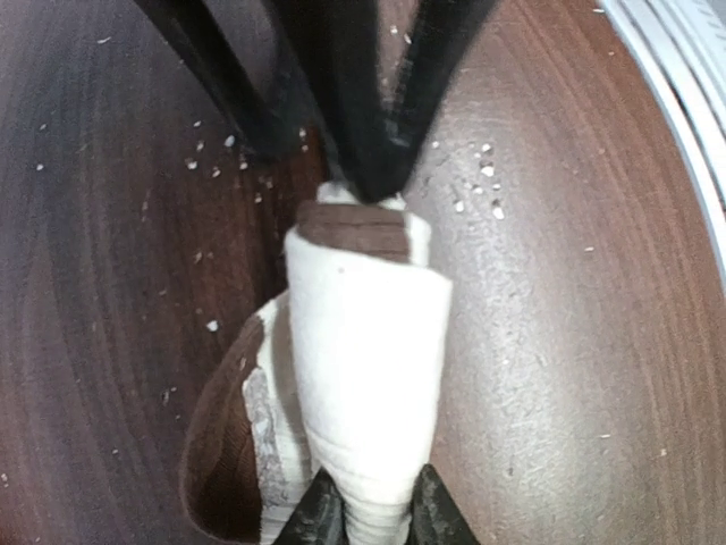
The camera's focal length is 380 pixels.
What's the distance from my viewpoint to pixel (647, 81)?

5.2 inches

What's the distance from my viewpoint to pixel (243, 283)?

4.3 inches

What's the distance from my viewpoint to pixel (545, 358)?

4.4 inches

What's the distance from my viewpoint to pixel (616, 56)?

5.2 inches

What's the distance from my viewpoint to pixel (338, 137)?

2.7 inches

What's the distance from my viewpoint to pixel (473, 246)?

4.5 inches

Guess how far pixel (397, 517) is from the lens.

3.0 inches

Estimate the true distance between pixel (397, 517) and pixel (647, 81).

8.0 inches

